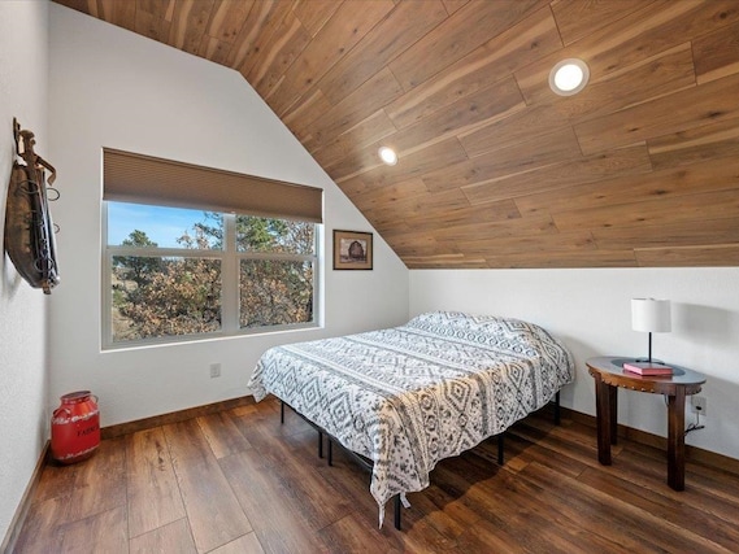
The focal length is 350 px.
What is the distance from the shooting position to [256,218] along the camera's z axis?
3.41 meters

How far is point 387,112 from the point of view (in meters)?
2.56

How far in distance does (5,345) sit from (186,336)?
1.52 m

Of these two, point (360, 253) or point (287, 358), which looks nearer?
point (287, 358)

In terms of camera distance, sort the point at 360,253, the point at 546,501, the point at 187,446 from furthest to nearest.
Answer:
the point at 360,253, the point at 187,446, the point at 546,501

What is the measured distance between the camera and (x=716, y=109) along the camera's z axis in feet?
4.92

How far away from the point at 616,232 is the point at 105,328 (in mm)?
3799

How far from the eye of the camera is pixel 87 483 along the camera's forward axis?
2.10 metres

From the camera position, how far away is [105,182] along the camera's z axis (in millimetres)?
2670

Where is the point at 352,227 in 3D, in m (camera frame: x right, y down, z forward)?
(-0.18, -0.56, 3.91)

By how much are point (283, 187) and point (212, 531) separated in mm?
2771

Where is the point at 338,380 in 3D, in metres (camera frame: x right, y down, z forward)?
(-0.18, 0.61, 2.04)

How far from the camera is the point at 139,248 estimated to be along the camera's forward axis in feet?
9.44

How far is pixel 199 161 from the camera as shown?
301 cm

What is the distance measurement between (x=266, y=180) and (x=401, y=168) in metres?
1.33

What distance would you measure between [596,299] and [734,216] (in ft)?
3.41

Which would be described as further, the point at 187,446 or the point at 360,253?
the point at 360,253

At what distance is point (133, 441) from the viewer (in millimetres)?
2590

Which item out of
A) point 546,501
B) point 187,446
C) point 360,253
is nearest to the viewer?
point 546,501

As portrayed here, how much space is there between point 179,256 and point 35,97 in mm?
1311

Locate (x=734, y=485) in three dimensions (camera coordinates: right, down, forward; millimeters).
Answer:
(2122, 1214, 1912)

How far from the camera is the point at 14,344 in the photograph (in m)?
1.69

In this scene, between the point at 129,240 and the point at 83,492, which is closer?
the point at 83,492
